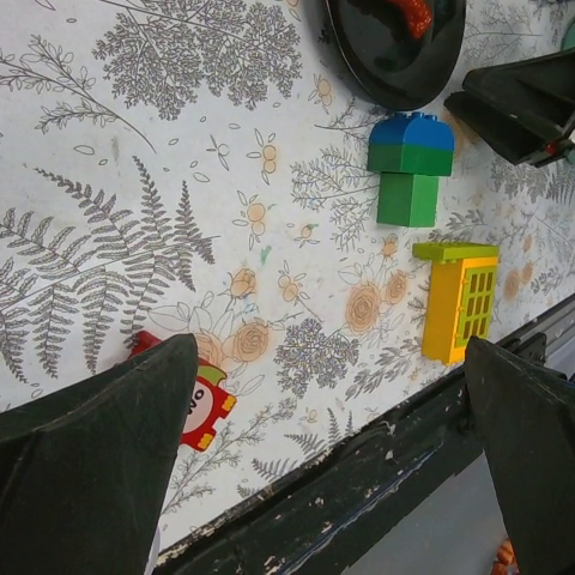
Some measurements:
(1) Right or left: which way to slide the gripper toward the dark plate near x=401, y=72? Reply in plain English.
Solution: Right.
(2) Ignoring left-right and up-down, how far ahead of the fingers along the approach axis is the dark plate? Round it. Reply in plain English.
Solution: Roughly 25 centimeters.
